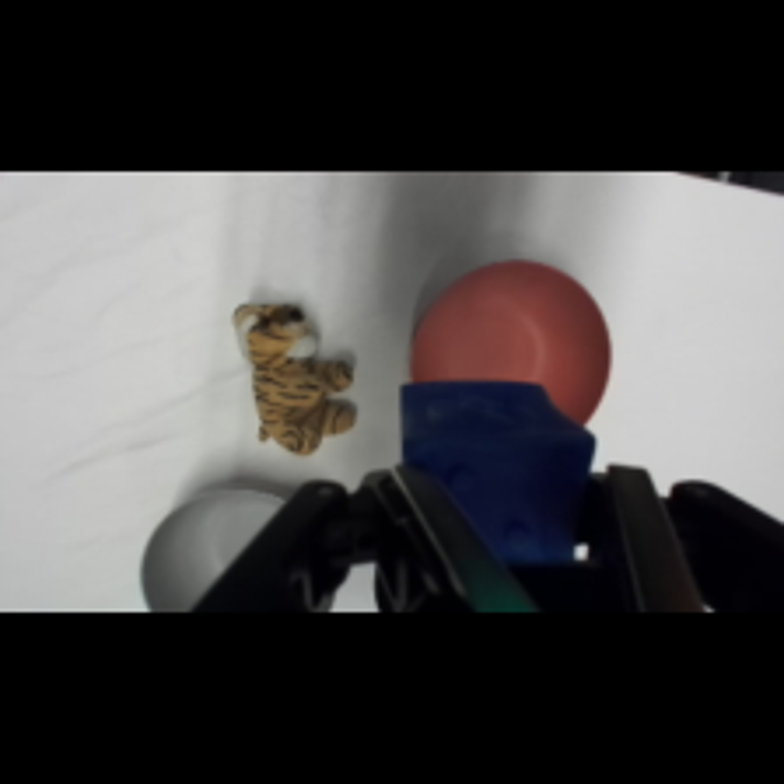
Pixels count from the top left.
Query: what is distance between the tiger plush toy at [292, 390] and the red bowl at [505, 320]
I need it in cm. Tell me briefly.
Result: 21.4 cm
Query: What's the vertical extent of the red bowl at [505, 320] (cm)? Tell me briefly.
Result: It stands 5.6 cm high.
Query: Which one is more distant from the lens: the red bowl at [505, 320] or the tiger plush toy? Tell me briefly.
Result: The red bowl is further.
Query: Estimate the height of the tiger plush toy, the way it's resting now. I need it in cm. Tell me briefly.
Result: It's 8.3 cm tall.
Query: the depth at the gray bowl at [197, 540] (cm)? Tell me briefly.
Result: 42.7 cm or so.
